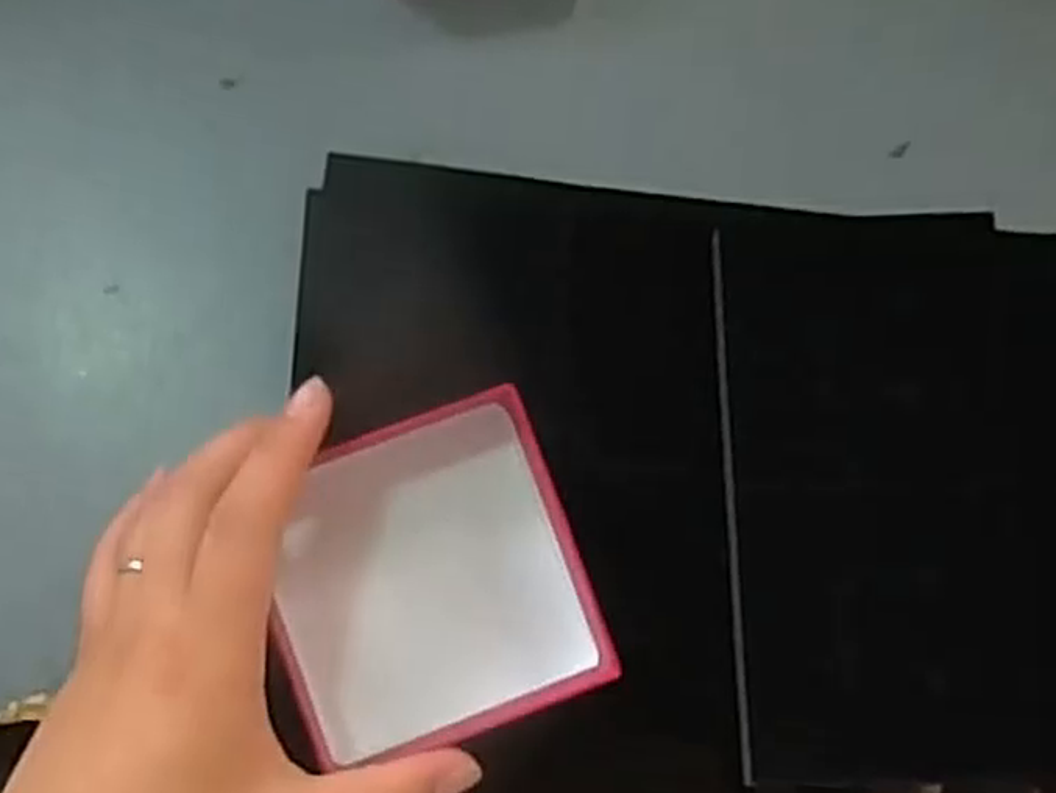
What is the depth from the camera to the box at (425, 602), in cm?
32.6
